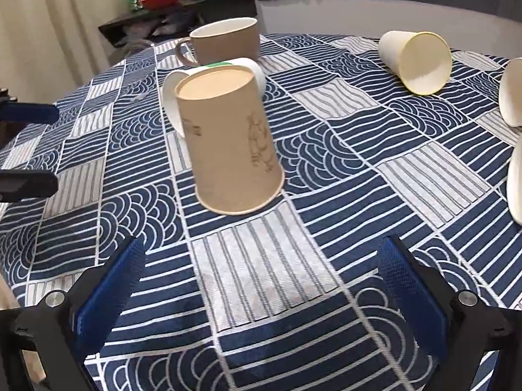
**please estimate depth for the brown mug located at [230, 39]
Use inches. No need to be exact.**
About 14 in.

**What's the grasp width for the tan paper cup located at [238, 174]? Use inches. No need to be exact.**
I'd estimate 2 in.

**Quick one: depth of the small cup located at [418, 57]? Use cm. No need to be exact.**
Somewhere near 27 cm.

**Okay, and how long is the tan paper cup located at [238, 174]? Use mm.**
I make the tan paper cup located at [238, 174] about 102 mm.

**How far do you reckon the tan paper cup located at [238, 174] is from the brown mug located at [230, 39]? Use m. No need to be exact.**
Just about 0.24 m.

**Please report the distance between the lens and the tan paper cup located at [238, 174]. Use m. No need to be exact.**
About 0.18 m from the camera.

